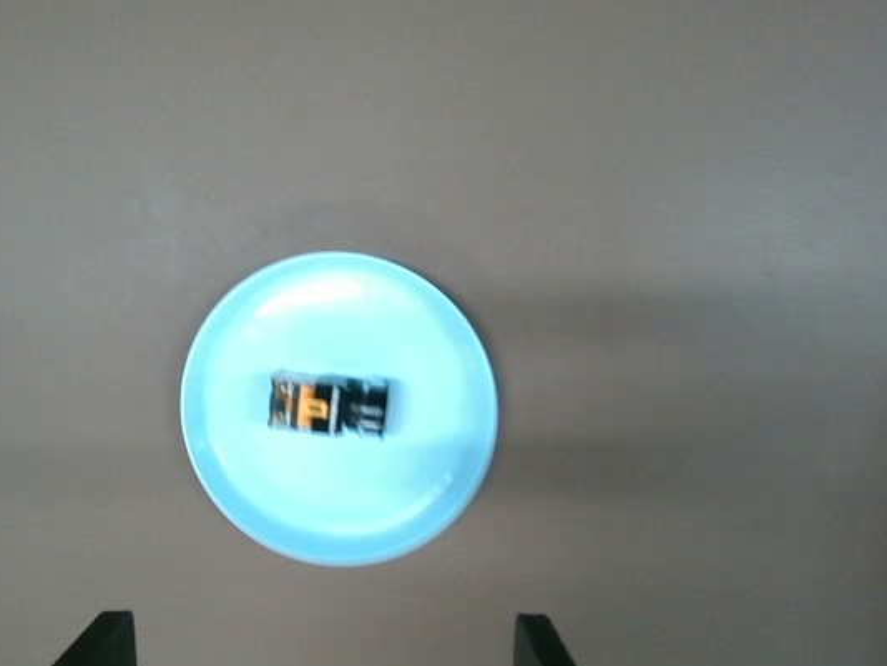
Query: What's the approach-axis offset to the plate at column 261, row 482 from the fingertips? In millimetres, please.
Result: 236 mm.
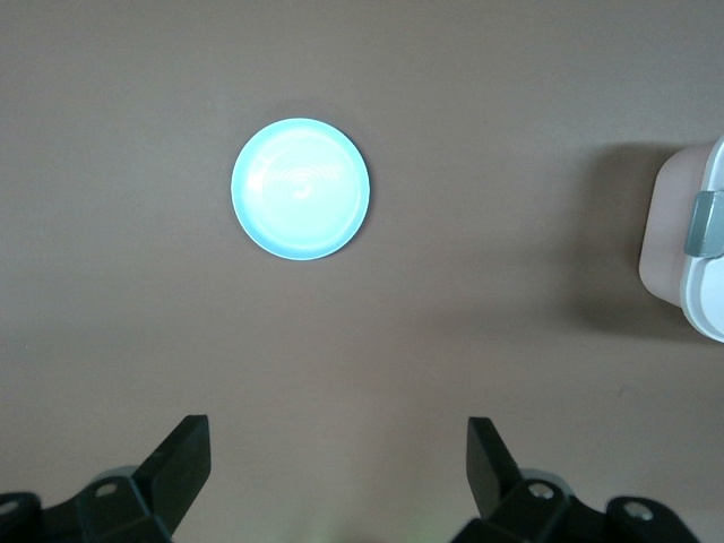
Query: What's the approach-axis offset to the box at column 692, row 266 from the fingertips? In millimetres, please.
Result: 280 mm.
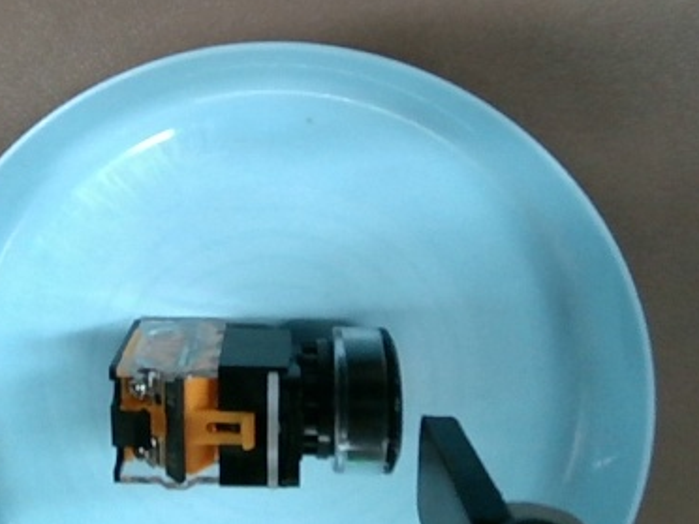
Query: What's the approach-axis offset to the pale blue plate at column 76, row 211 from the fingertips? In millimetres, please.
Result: 29 mm.
